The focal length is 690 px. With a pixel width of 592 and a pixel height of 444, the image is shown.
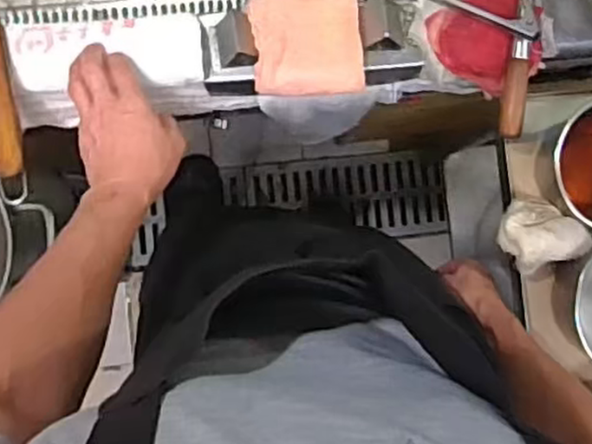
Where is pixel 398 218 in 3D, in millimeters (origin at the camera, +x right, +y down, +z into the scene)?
(239, -12, 1561)

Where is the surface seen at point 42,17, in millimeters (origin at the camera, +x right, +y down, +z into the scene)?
(-296, -248, 873)

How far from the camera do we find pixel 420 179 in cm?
153.9

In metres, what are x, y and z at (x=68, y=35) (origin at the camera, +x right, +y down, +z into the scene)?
(-0.237, -0.203, 0.775)

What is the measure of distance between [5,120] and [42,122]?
7.0 centimetres

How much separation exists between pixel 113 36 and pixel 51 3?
148 mm

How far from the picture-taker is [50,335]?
53.5cm

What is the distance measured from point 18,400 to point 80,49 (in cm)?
41.4

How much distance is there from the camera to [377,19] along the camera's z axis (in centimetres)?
76.5

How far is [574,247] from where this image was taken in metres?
0.758

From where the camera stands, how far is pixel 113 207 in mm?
654

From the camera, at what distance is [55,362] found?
0.526 m

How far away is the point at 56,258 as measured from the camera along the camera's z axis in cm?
59.4

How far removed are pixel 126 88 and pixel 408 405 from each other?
1.606 feet

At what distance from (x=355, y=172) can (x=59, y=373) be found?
109.7 centimetres

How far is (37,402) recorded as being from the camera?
500 mm

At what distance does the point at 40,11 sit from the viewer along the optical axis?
87.1 cm
